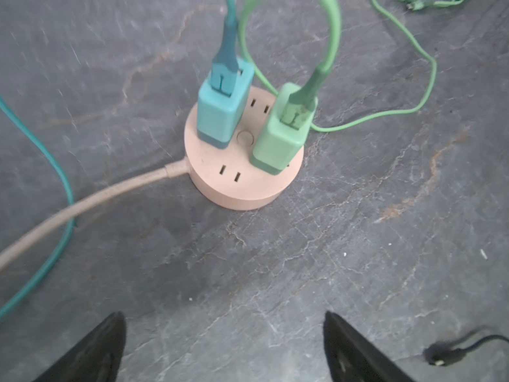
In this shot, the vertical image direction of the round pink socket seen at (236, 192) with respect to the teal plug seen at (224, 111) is down.
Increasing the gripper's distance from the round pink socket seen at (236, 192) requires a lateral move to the left.
